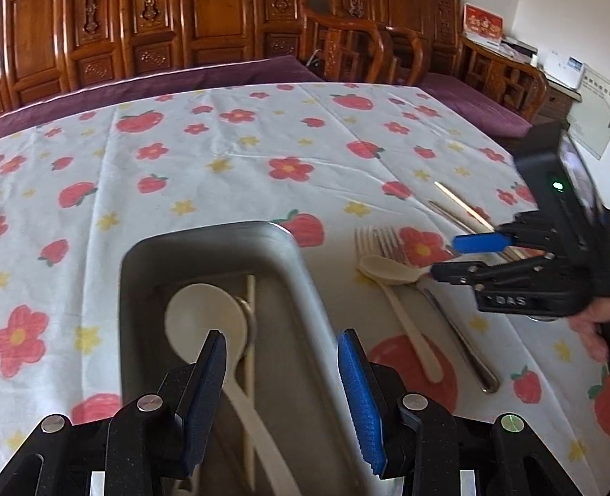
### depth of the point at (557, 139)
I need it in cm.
14.7 centimetres

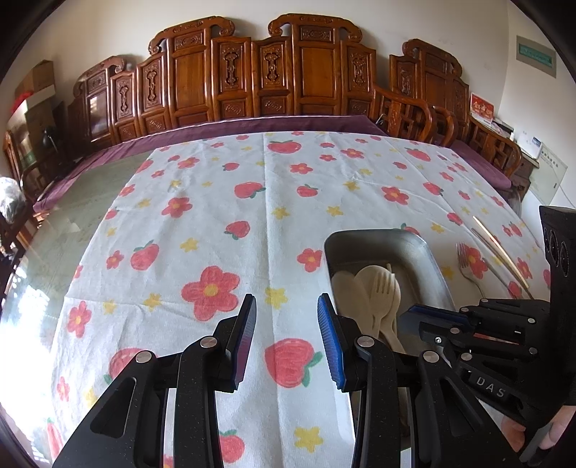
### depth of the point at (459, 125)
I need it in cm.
103.9 centimetres

